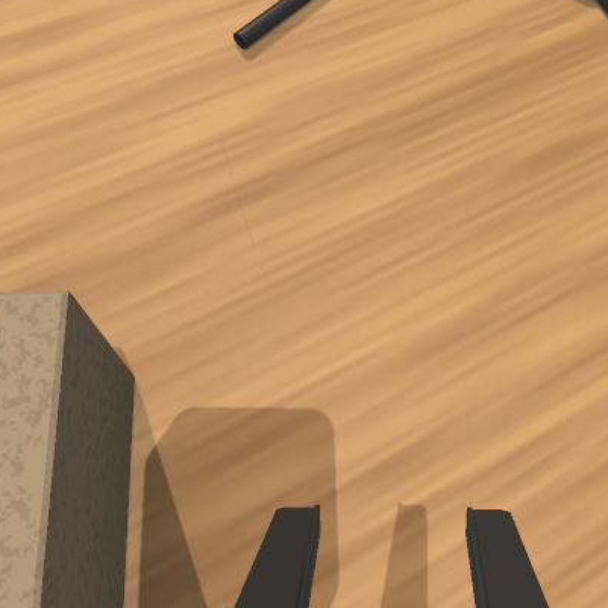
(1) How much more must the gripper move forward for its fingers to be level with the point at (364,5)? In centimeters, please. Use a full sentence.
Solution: Depth-wise, along the approach, the point at (364,5) lies in front of the fingers by 15.3 centimeters.
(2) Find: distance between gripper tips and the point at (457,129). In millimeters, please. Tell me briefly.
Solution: The point at (457,129) sits 135 millimeters from the gripper's fingertips.
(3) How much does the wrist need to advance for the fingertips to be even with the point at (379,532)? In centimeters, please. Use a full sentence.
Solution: The forward offset of the point at (379,532) from the gripper's fingertips along the tool axis is 5.0 centimeters.
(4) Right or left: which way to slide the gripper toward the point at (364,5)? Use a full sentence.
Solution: Relative to the end effector, the point at (364,5) falls on the left.
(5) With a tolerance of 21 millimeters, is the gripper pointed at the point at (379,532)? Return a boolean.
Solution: false
